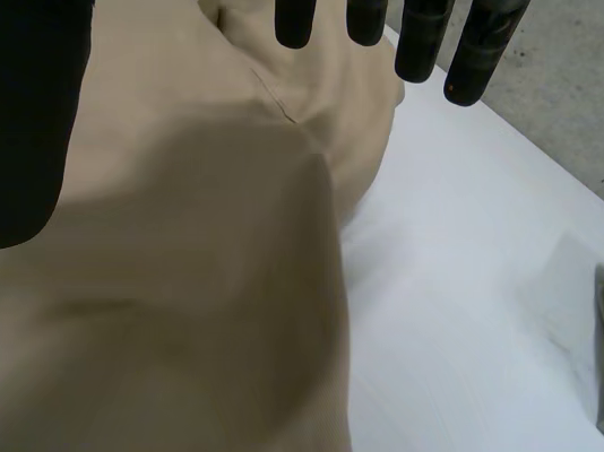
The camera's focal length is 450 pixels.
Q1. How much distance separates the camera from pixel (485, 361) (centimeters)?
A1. 25.7 cm

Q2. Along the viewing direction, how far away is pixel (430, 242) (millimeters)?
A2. 309 mm

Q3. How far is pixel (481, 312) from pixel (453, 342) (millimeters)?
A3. 43 mm

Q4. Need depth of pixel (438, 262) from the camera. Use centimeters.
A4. 29.7 cm

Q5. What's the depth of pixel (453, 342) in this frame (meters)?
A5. 0.253 m

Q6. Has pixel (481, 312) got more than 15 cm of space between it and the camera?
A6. Yep

